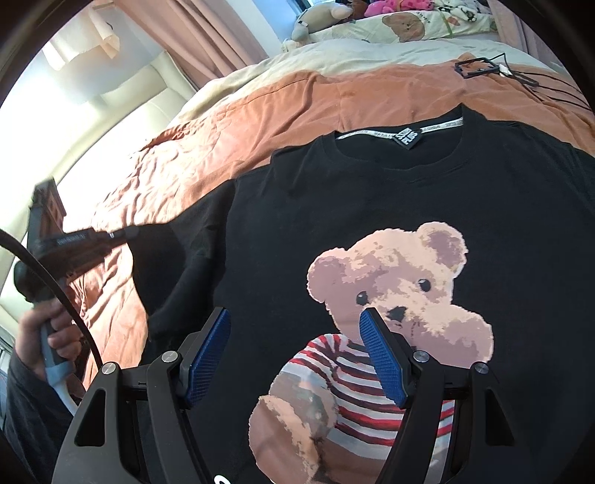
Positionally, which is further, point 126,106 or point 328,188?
point 126,106

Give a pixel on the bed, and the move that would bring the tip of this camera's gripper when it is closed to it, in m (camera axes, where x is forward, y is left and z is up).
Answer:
[222,123], offset (0.517, 0.230, 0.442)

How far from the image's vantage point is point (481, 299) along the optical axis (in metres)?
0.132

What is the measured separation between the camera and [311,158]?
0.297m

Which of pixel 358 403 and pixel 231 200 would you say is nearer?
pixel 358 403

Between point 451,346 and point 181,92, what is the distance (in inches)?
69.51

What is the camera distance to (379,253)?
0.194 meters

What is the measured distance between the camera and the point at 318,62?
540 mm

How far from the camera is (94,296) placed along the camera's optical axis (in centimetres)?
50.5

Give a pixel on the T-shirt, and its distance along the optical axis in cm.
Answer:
(372, 223), 21.3 cm

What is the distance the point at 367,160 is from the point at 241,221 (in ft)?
0.575

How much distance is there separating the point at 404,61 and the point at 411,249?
0.648m

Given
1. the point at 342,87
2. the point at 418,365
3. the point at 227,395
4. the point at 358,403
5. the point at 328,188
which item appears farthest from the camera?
the point at 342,87

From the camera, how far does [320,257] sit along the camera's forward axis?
0.222 metres

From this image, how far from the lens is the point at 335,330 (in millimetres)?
178

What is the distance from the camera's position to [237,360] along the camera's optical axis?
0.204 m

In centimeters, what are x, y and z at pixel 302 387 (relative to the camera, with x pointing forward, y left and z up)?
(15.4, -0.5, -9.9)

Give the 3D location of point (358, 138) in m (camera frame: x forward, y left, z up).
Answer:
(0.278, -0.083, 0.148)

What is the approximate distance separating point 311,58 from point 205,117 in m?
0.425

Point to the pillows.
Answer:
[427, 22]
